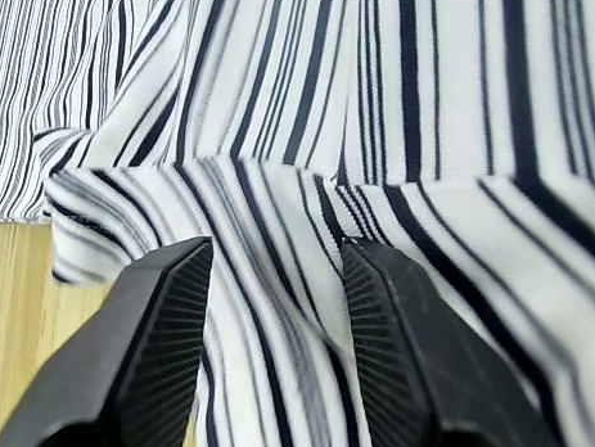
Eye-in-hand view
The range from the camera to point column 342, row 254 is 9.6cm.
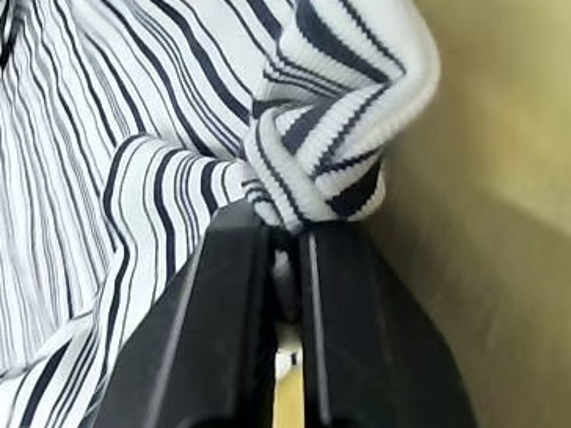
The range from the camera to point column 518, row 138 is 7.3cm.
